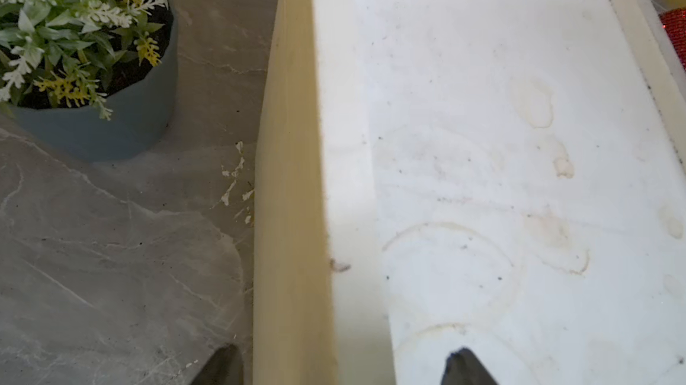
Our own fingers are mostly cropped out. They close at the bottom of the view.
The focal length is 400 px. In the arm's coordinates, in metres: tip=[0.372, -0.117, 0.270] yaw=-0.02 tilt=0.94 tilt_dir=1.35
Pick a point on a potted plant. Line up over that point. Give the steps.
Potted plant: pixel (32, 15)
Going straight down, the gripper lands at: (338, 370)
Gap right in the picture ~ -0.141 m
Gap up in the picture ~ 0.154 m
Picture right, in the arm's axes = (cos(yaw), sin(yaw)) = (cos(-0.02), sin(-0.02)) = (1.000, -0.020)
Picture up, in the arm's axes = (-sin(yaw), cos(yaw)) = (0.020, 1.000)
Move = gap right * picture right + gap up * picture up = -0.141 * (1.000, -0.020) + 0.154 * (0.020, 1.000) = (-0.138, 0.157) m
Goal = tip + move = (0.372, -0.117) + (-0.138, 0.157) = (0.234, 0.040) m
Length of the move = sqrt((-0.138)**2 + 0.157**2) = 0.209 m
Lined up before the move (within 0.02 m)? 0.209 >= 0.02, so no
